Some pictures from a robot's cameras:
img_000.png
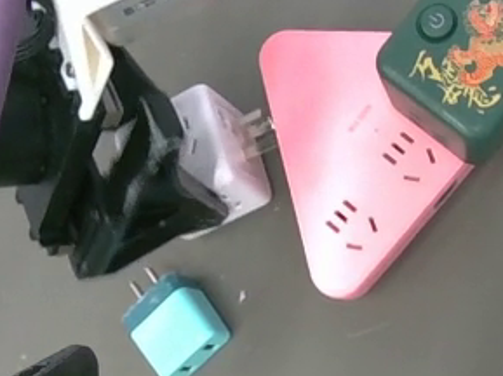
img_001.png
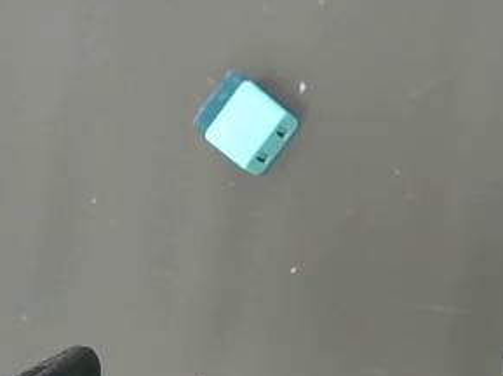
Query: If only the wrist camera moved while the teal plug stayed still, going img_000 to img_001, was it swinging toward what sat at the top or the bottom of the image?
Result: the bottom
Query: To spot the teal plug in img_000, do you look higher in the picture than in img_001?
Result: no
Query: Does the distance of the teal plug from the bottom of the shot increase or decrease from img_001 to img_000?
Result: decrease
